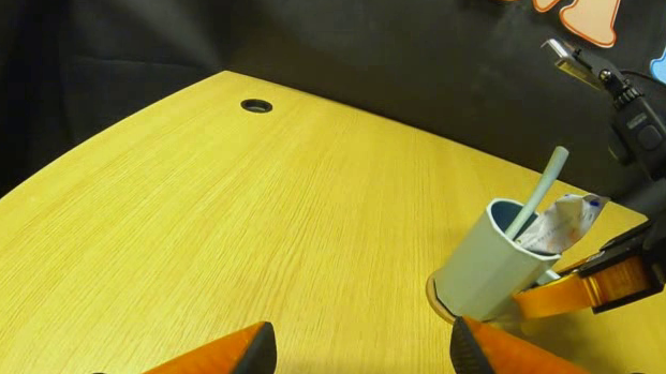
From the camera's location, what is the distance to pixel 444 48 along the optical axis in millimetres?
538

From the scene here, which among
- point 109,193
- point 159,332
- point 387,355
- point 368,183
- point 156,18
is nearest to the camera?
point 159,332

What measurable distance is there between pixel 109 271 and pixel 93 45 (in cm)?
58.4

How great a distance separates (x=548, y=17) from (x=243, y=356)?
2.230ft

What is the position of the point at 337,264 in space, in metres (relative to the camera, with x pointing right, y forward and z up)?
(0.003, 0.314, -0.082)

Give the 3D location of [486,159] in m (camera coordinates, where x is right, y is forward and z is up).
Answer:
(0.299, 0.622, 0.063)

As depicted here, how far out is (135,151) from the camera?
1.220ft

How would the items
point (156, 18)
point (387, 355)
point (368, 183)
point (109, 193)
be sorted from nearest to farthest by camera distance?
1. point (387, 355)
2. point (109, 193)
3. point (368, 183)
4. point (156, 18)

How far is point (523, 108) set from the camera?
571 millimetres

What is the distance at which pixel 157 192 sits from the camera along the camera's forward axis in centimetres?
32.8

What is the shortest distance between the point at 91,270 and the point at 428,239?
347 millimetres

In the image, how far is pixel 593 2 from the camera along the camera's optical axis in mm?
408

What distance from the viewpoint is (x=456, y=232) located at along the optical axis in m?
0.404

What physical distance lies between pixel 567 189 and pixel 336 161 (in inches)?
20.79

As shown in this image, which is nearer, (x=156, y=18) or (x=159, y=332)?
(x=159, y=332)

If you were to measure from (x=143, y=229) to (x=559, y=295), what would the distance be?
354 mm

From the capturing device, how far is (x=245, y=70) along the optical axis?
24.95 inches

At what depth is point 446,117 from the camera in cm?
61.9

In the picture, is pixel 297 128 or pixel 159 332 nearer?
pixel 159 332

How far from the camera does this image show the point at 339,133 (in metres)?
0.545

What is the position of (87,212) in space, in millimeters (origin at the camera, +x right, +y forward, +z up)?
(-242, 273, -28)

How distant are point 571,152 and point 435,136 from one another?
12.05 inches

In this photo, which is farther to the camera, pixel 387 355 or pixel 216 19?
pixel 216 19
